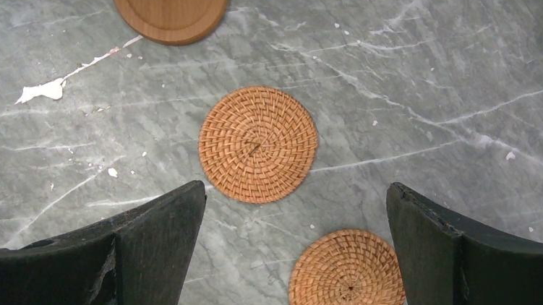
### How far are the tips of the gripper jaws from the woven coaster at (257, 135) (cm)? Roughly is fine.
12 cm away.

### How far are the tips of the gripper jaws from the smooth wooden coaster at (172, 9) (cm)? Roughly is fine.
20 cm away.

